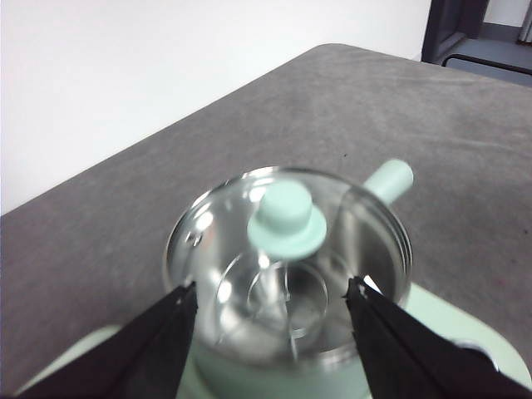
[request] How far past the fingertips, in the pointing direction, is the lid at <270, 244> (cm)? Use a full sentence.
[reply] Depth-wise, along the approach, the lid at <270, 244> lies in front of the fingers by 9.8 centimeters.
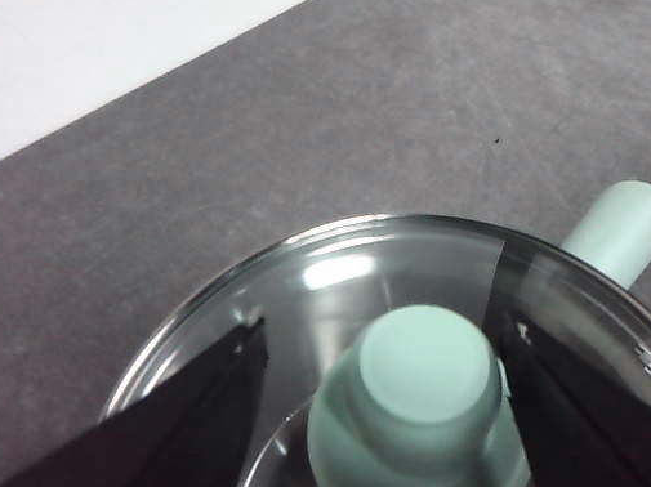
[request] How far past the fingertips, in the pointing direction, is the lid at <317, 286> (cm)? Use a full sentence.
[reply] Depth-wise, along the approach, the lid at <317, 286> lies in front of the fingers by 6.8 centimeters.
